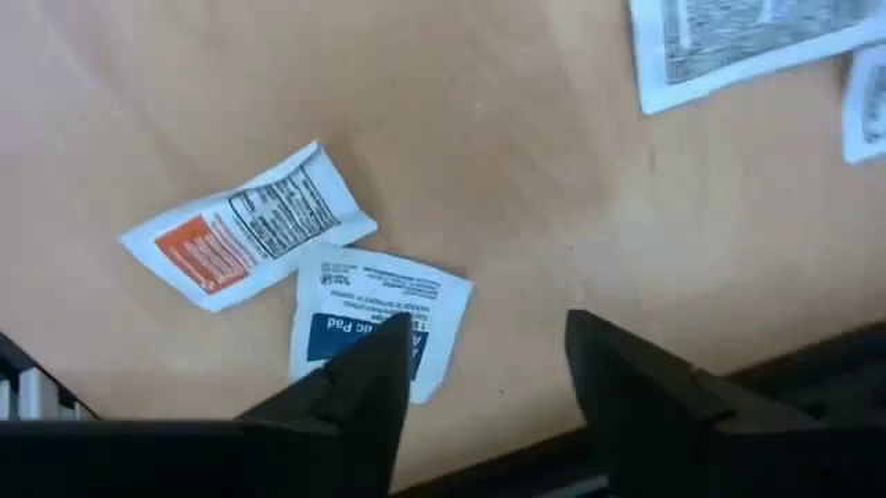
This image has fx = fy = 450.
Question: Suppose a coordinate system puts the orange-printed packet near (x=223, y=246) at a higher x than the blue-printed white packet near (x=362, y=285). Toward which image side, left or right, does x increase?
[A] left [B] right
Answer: [A] left

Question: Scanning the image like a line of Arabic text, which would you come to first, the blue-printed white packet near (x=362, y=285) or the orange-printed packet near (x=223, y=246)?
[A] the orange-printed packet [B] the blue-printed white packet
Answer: [B] the blue-printed white packet

